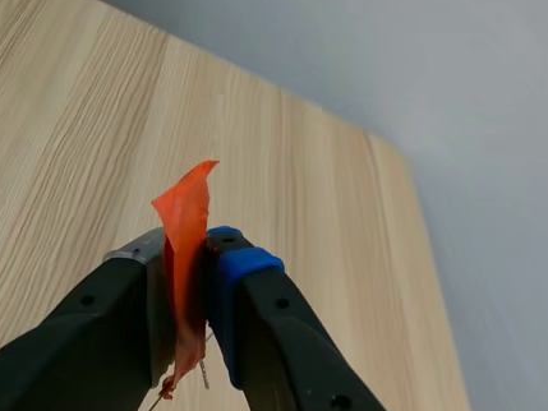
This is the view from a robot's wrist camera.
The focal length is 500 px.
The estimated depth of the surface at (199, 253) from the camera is 5 inches.
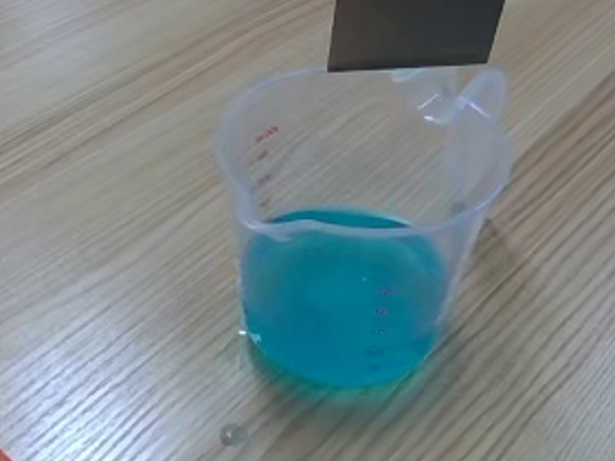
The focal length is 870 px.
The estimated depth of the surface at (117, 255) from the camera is 14 inches.
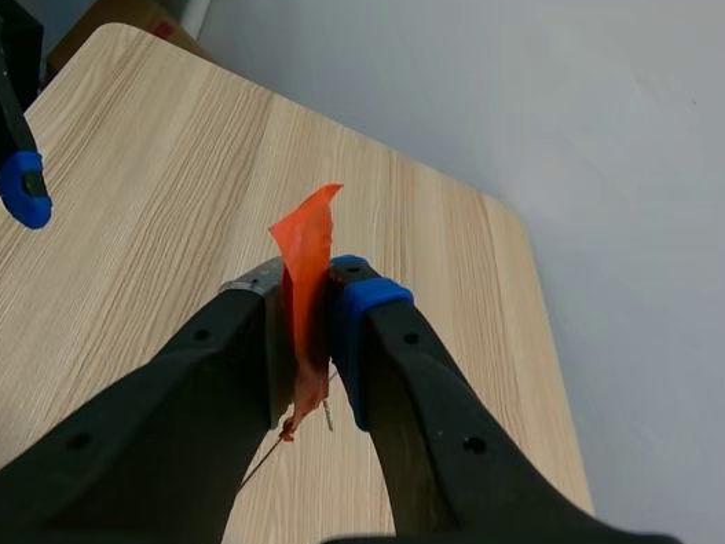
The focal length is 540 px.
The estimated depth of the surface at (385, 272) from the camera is 23 inches.
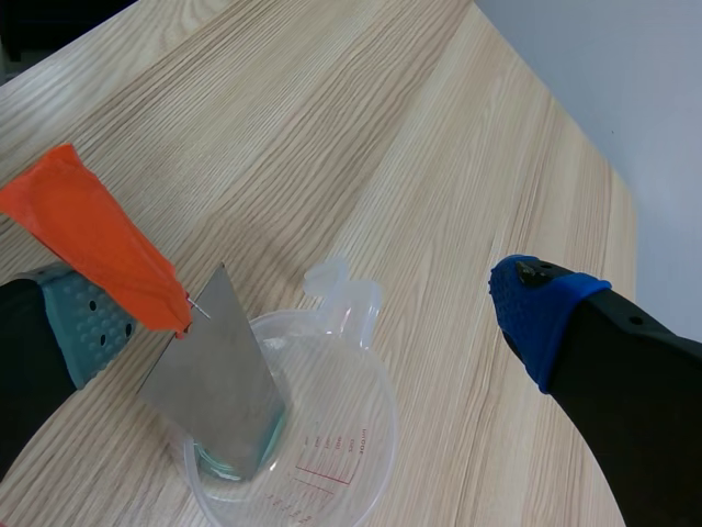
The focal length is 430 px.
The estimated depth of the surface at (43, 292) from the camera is 3 inches.
